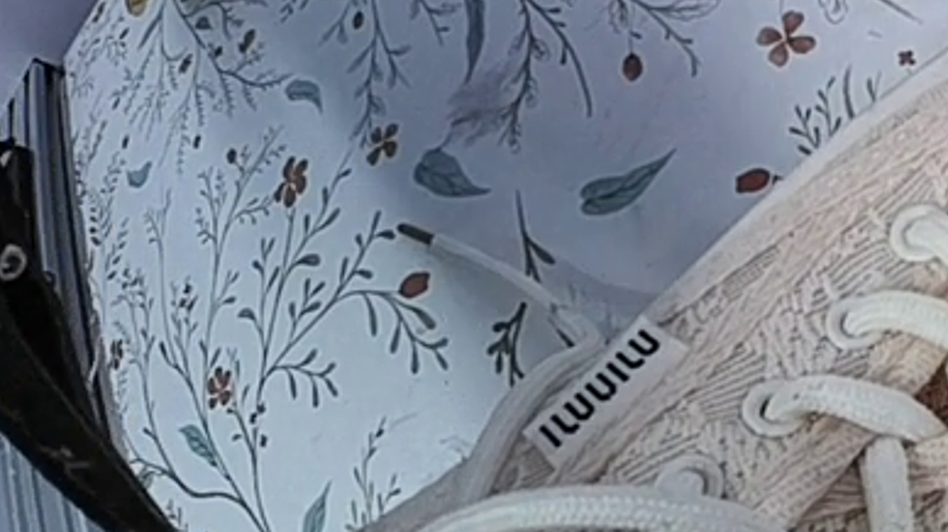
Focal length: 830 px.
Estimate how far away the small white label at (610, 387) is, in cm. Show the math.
Actual size ≈ 2.4 cm
Endpoints: (544, 452), (666, 333)
Size in the image = √((666 − 544)² + (452 − 333)²) = 170 px
Depth = focal length × actual size / size in the image = 830 × 2.4 / 170 = 11.7 cm
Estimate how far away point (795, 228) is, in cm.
11.6
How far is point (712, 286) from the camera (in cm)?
11.8
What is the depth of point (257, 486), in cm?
24.5
